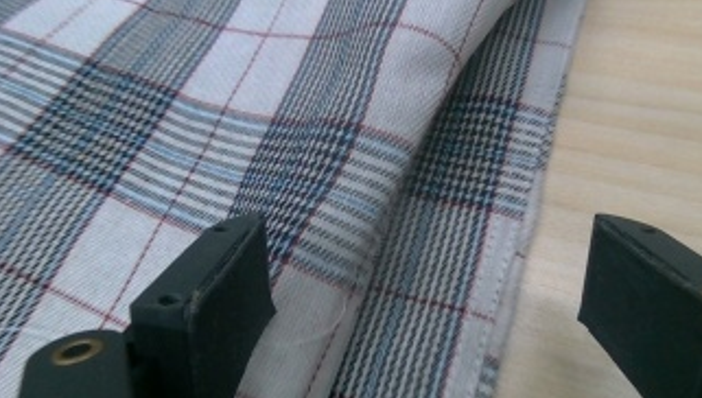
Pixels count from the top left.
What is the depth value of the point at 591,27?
6.3 in
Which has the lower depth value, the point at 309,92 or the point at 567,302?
the point at 567,302
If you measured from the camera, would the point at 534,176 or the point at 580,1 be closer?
the point at 534,176
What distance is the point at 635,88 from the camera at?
5.7 in
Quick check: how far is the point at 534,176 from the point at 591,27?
2.5 in
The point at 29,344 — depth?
5.5 in
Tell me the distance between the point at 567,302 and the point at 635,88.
3.0 in
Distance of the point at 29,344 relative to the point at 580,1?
8.2 in
